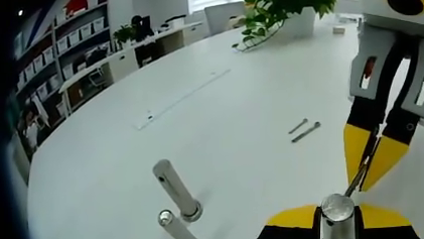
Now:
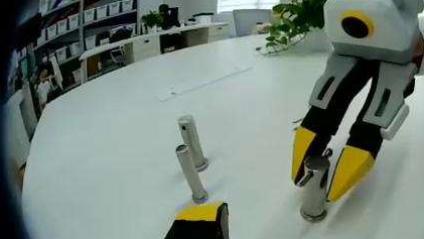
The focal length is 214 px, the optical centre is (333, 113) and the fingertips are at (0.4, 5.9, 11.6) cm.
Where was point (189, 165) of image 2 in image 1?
[178, 229]
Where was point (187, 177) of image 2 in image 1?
out of view
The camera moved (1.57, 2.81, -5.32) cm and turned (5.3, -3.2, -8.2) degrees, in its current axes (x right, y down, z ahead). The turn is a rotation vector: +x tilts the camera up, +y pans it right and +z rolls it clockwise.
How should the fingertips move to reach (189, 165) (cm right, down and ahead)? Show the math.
Same point in image 1: (178, 229)
Lens distortion: too large to triangulate
Estimated depth ≈ 15.4 cm
Right of the camera ≈ -12.8 cm
Down from the camera ≈ 4.7 cm
From the fingertips = (right, down, depth) − fingertips = (-12.8, 4.7, 15.4) − (0.4, 5.9, 11.6) = (-13.2, -1.2, 3.8) cm
Between the fingers? no
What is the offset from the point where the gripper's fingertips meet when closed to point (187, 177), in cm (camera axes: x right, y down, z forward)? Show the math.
Same point in image 1: out of view, so can't triangulate
Estimated depth ≈ 15.8 cm
Right of the camera ≈ -13.5 cm
Down from the camera ≈ 6.0 cm
From the fingertips = (right, down, depth) − fingertips = (-13.5, 6.0, 15.8) − (0.4, 5.9, 11.6) = (-13.9, 0.1, 4.2) cm
Between the fingers? no
